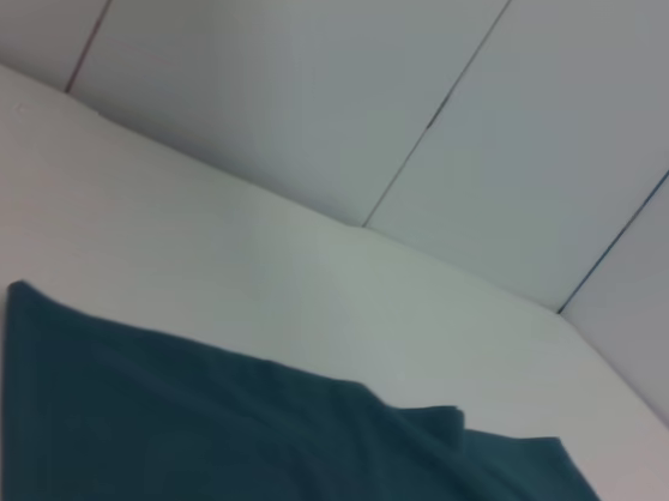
the surface at [172, 209] depth estimate	66.6 centimetres
the surface at [390, 498] depth (from camera)	46.5 centimetres
the surface at [260, 125] z distance from camera	84.1 centimetres
